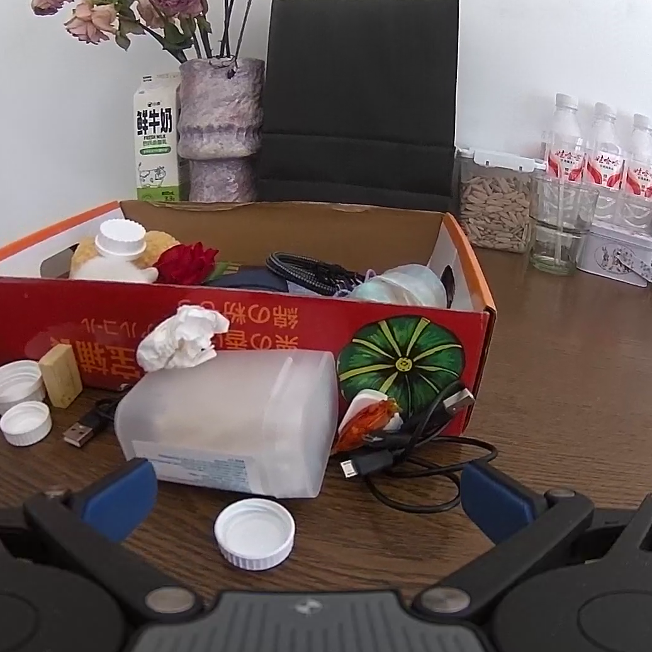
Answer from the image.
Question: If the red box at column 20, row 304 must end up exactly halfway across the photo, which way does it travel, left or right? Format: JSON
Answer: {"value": "right"}

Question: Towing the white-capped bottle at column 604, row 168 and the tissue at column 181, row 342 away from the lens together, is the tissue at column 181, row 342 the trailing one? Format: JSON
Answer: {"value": "yes"}

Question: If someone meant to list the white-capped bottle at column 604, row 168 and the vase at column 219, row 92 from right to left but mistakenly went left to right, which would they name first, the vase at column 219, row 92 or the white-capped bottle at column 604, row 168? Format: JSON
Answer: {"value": "the vase"}

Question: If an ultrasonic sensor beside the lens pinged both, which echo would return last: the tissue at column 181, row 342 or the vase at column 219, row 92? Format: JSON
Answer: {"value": "the vase"}

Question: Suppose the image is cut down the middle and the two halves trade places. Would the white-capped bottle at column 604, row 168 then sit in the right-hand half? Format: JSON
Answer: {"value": "no"}

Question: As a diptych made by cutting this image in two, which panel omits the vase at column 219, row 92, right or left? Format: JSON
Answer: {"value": "right"}

